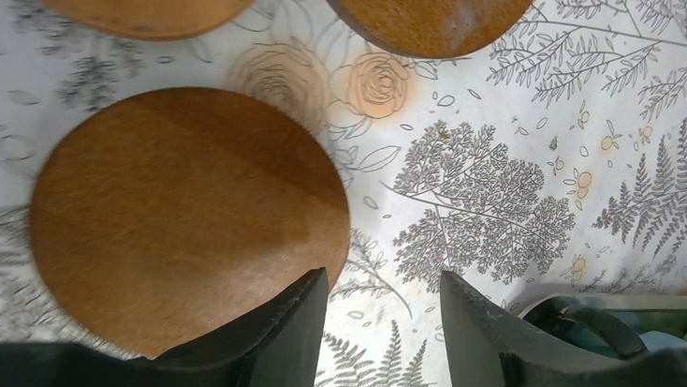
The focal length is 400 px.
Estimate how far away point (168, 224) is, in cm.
14.2
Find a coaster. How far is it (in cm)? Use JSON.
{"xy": [188, 208], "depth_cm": 14.3}
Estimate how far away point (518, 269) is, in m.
0.241
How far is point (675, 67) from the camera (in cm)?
23.2
